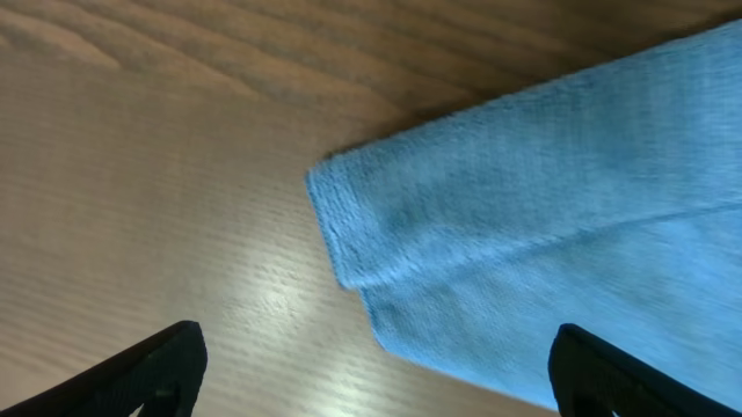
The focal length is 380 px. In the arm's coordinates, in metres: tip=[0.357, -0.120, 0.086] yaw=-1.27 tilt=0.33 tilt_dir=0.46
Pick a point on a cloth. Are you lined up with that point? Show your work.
Cloth: at (537, 214)
Going straight down, the gripper lands at: (381, 255)
Offset right in the image: about 0.072 m
Offset up in the image: about 0.020 m
Image right, in the arm's axes = (cos(yaw), sin(yaw)) = (cos(-1.27), sin(-1.27)) = (0.296, -0.955)
Image up, in the arm's axes = (-sin(yaw), cos(yaw)) = (0.955, 0.296)
Move = offset right * image right + offset up * image up = 0.072 * (0.296, -0.955) + 0.020 * (0.955, 0.296) = (0.040, -0.063) m
Goal = tip + move = (0.357, -0.120) + (0.040, -0.063) = (0.397, -0.183) m
Length of the move = sqrt(0.040^2 + (-0.063)^2) = 0.075 m
Lined up (within 0.02 m)? 0.075 >= 0.02, so no
